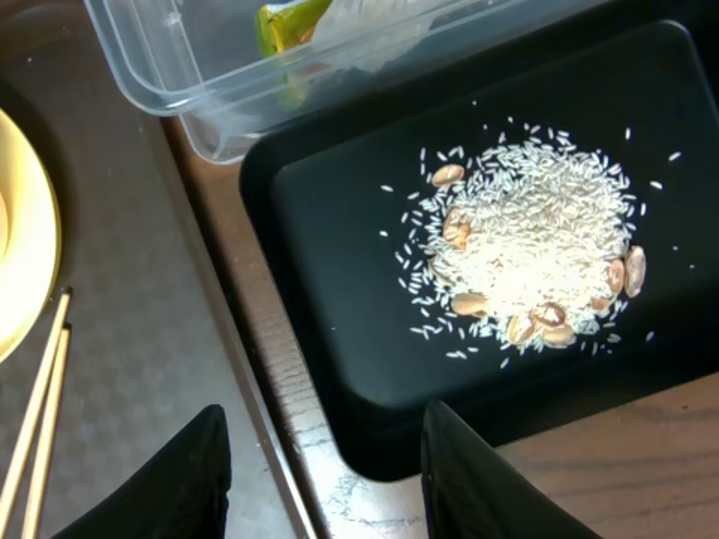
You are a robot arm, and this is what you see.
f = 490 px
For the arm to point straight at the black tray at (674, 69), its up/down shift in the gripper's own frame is six centimetres up.
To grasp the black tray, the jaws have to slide right.
